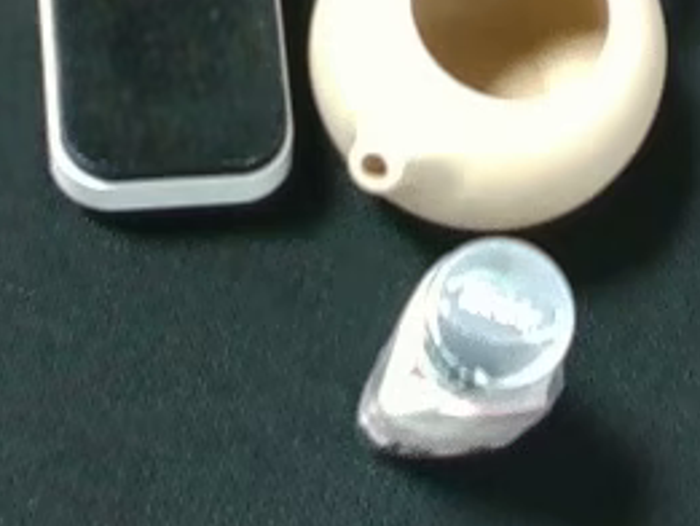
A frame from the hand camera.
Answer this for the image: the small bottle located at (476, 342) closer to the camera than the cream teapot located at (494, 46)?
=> yes
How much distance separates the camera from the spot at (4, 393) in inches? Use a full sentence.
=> The camera is separated from the spot at (4, 393) by 16 inches.
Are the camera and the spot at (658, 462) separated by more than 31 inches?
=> no
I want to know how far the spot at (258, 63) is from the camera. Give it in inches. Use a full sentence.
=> From the look of it, the spot at (258, 63) is 16 inches from the camera.
